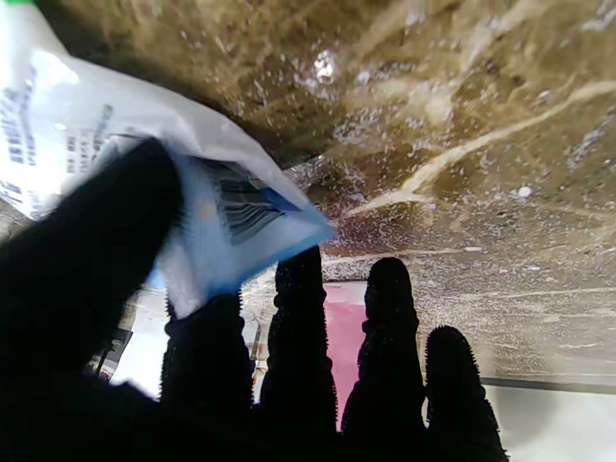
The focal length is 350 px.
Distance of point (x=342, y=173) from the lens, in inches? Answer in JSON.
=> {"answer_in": 4.6}
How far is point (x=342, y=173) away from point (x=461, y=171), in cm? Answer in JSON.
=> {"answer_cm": 3.5}
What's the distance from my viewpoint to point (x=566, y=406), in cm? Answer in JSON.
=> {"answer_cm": 48.1}
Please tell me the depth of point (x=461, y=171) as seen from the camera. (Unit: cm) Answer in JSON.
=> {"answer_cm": 10.8}
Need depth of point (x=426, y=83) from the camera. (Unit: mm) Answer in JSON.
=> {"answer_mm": 83}
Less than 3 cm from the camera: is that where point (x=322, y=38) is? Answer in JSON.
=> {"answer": false}
